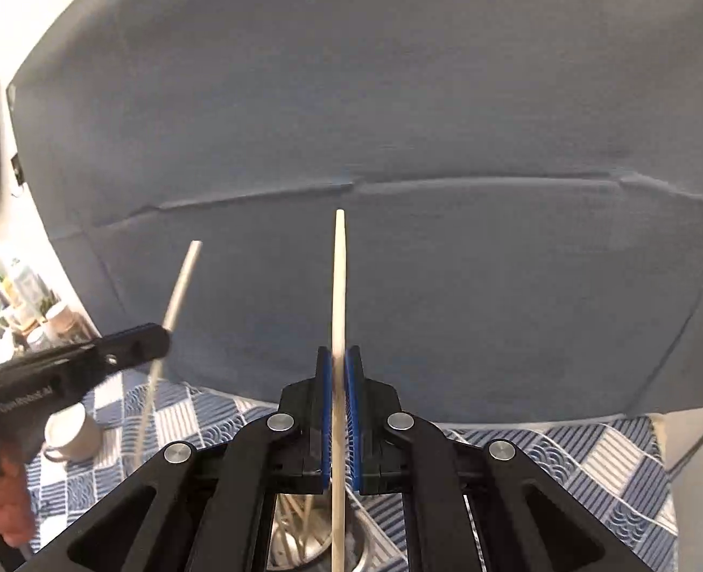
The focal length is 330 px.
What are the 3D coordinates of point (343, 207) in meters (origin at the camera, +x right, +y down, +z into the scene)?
(-0.006, -0.062, 0.255)

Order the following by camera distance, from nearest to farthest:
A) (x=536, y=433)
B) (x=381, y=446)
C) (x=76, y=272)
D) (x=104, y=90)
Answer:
(x=381, y=446), (x=104, y=90), (x=536, y=433), (x=76, y=272)

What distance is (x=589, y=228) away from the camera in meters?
0.21

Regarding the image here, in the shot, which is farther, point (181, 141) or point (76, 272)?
point (76, 272)

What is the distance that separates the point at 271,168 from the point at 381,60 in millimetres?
122

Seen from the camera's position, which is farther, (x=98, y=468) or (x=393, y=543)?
(x=98, y=468)

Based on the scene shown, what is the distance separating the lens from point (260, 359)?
0.40 metres

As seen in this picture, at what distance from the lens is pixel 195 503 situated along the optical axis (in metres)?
0.06

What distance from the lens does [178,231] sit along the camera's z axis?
1.018 ft

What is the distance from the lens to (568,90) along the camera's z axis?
161 millimetres

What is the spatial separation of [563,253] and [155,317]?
500 mm

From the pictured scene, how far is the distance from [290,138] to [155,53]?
6.53 inches

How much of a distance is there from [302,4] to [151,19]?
0.502 feet

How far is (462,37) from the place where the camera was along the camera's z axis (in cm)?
16.4

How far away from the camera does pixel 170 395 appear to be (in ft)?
1.62

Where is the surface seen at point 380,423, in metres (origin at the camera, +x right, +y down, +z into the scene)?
(0.008, 0.036, 0.082)

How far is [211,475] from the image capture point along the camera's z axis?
0.06m

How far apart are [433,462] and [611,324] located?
0.30 metres

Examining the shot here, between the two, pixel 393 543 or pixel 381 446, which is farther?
pixel 393 543

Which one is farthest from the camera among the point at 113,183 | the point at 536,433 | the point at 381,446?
the point at 536,433

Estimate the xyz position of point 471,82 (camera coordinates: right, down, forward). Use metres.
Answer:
(0.082, -0.134, 0.180)

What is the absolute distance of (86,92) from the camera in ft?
0.78

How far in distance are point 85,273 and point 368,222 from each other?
1.603 ft
